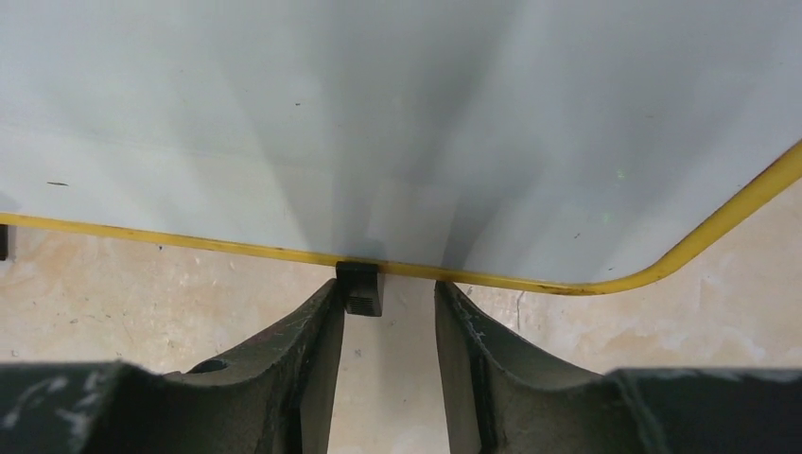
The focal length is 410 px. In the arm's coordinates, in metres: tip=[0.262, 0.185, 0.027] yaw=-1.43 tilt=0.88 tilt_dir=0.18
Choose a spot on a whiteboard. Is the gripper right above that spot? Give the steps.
Whiteboard: at (502, 137)
Spot straight below the gripper: (392, 282)
Offset right in the picture ≈ 0.029 m
Offset up in the picture ≈ 0.042 m
Picture right, in the arm's axes = (cos(yaw), sin(yaw)) = (cos(-1.43), sin(-1.43)) = (0.140, -0.990)
Picture up, in the arm's axes = (-sin(yaw), cos(yaw)) = (0.990, 0.140)
Move = offset right × picture right + offset up × picture up = 0.029 × (0.140, -0.990) + 0.042 × (0.990, 0.140) = (0.046, -0.023) m
Goal = tip + move = (0.262, 0.185) + (0.046, -0.023) = (0.308, 0.162) m
Distance to move = √(0.046² + (-0.023)²) = 0.051 m
Lined up (within 0.02 m)? 0.051 ≥ 0.02, so no
